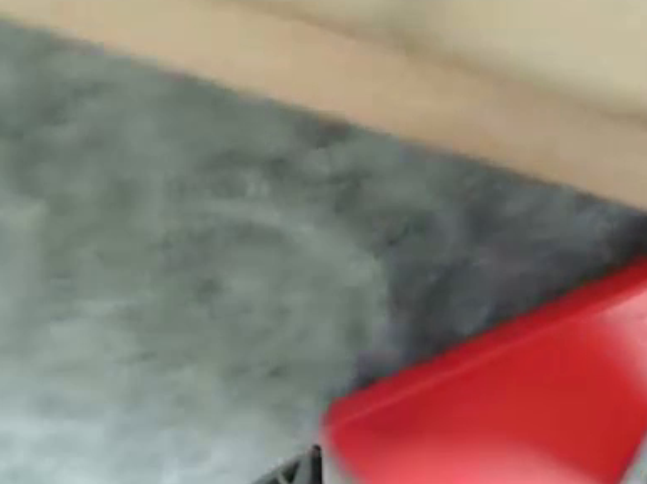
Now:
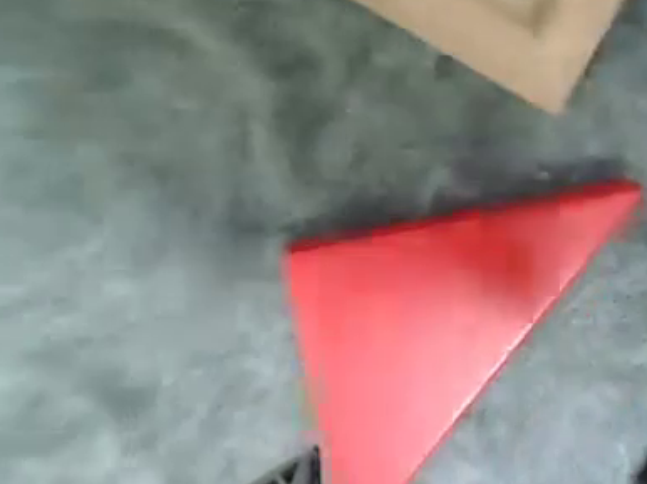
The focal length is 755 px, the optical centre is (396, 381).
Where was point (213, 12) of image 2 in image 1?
[304, 196]
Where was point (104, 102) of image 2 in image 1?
[204, 315]
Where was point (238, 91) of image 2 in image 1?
[346, 274]
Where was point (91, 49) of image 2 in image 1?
[180, 263]
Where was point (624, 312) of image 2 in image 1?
out of view
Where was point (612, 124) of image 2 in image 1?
out of view
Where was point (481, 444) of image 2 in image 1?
out of view
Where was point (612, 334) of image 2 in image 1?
out of view
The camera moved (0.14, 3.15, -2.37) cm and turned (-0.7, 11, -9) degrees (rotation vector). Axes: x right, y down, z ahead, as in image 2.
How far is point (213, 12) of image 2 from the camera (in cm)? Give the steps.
Match in image 1: (304, 196)
Lens distortion: small
With the camera's turn undone = (304, 196) rotated by (0.7, -11, 9) degrees = (184, 154)
Shift in y = 154 - 12 = 142 px
Pixels from centre = 154 - 381 = -227 px
Depth = (focal length * move down - pixels from centre * move ahead) / shift = (755 * 3.15 - (-227) * (-2.37)) / 142 = (2378.25 - 537.99) / 142 = 1840.26 / 142 = 13.0 cm
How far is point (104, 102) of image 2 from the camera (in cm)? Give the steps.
Match in image 1: (204, 315)
Lens distortion: small
With the camera's turn undone = (204, 315) rotated by (0.7, -11, 9) degrees = (55, 257)
Shift in y = 257 - 102 = 155 px
Pixels from centre = 257 - 381 = -124 px
Depth = (focal length * move down - pixels from centre * move ahead) / shift = (755 * 3.15 - (-124) * (-2.37)) / 155 = (2378.25 - 293.88) / 155 = 2084.37 / 155 = 13.4 cm
